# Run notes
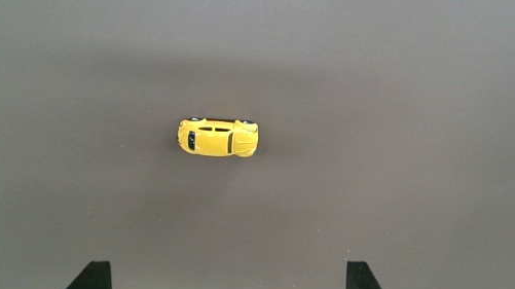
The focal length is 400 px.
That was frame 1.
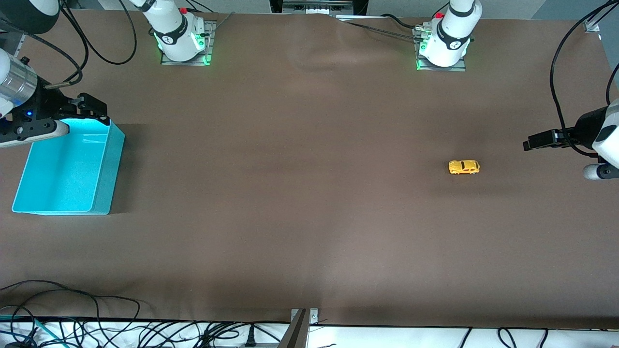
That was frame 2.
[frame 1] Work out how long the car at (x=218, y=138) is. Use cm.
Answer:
approx. 10.7 centimeters
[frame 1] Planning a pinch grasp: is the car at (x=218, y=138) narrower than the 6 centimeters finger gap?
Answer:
yep
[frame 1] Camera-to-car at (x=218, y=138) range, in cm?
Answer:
approx. 50.9 centimeters
